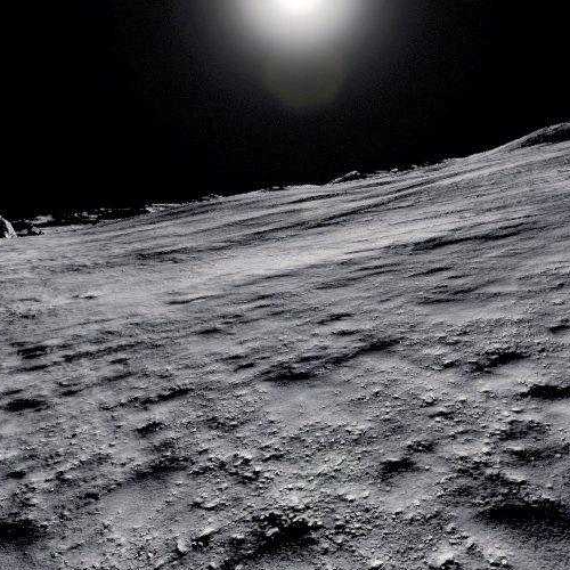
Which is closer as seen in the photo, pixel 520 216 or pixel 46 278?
pixel 520 216

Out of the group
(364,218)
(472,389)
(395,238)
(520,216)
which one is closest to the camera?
(472,389)

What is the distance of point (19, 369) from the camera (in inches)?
427

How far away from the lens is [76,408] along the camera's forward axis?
24.9 feet

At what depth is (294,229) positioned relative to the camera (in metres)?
30.8

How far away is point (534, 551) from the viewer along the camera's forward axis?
2836mm

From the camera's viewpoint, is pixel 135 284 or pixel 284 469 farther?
pixel 135 284

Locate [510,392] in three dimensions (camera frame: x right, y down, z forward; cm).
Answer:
(301, 143, 465)

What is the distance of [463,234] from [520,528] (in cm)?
1384

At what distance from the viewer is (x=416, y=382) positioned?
5461mm

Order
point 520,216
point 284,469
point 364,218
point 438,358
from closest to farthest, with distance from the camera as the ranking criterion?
point 284,469, point 438,358, point 520,216, point 364,218

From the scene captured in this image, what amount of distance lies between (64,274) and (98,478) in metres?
26.9

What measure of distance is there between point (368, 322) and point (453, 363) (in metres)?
2.71

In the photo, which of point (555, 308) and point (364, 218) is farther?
point (364, 218)

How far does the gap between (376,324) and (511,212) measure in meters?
12.8

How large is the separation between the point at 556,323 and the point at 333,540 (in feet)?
17.6

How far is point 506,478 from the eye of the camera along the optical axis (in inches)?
138

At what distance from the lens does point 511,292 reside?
311 inches

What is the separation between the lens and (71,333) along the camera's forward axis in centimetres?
1354

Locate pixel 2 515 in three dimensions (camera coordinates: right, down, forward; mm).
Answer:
(-3528, 2904, 5065)

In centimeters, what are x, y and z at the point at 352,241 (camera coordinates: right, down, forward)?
(387, -249, 2011)

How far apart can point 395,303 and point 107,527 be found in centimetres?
702

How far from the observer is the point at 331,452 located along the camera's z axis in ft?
14.9
